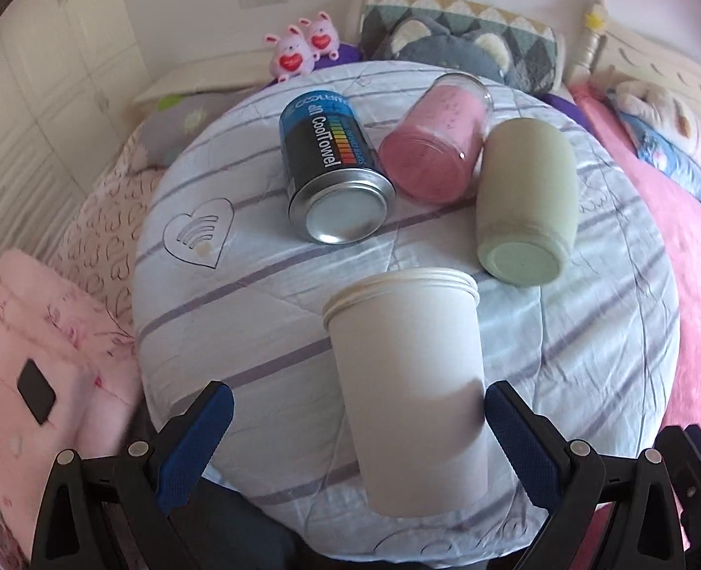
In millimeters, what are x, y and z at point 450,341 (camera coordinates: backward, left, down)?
(-105, -37, 21)

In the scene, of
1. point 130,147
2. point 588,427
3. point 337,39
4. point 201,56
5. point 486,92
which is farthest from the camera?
point 201,56

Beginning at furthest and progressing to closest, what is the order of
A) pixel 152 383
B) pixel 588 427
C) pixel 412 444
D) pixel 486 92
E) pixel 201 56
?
pixel 201 56 → pixel 486 92 → pixel 152 383 → pixel 588 427 → pixel 412 444

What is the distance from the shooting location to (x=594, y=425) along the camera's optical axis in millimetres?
126

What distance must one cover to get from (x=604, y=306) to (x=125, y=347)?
2.282 feet

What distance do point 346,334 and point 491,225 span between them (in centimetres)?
10.6

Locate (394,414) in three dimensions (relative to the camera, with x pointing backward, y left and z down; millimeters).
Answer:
(-100, -16, 46)

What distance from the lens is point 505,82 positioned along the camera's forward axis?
2.189 feet

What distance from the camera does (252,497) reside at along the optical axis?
13.1 cm

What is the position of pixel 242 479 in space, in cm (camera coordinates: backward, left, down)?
(-13.4, 6.0, 10.5)

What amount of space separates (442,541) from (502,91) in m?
0.497

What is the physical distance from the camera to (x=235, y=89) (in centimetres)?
92.6

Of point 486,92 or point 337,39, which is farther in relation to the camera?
point 337,39

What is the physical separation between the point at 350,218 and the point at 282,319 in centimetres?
7.1

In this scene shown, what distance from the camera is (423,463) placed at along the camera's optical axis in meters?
0.093

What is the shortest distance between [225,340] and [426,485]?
133 millimetres

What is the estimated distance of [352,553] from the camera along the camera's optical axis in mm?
119

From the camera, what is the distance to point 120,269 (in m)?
0.725

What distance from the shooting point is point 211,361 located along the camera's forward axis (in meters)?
0.161

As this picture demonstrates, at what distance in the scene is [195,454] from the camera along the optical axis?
0.246ft

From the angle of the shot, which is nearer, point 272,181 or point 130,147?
point 272,181

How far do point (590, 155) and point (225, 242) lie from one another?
411 millimetres

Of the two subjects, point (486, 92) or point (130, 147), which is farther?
point (130, 147)
